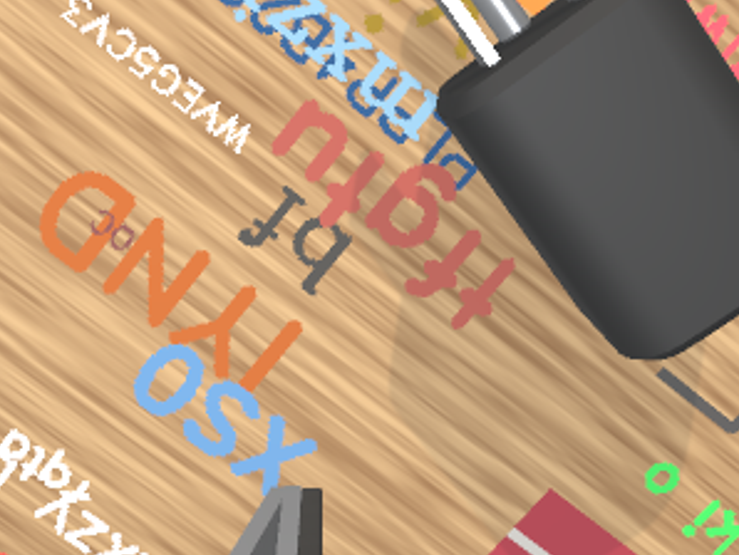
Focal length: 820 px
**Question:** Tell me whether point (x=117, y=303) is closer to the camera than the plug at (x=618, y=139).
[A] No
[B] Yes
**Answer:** A

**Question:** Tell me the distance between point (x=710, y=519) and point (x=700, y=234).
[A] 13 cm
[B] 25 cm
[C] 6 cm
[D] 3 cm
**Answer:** C

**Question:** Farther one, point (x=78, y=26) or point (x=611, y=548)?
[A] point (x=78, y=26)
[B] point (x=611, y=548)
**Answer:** B

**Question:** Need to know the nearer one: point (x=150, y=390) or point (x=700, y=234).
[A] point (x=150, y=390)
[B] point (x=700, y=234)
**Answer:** B

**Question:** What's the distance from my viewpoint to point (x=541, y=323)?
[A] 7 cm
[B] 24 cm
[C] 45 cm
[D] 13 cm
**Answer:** D

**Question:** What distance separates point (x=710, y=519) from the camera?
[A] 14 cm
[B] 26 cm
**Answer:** A

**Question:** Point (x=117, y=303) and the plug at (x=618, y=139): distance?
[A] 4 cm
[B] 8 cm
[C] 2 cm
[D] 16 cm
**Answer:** B

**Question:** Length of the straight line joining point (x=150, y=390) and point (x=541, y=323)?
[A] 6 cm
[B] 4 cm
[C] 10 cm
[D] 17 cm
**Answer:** A

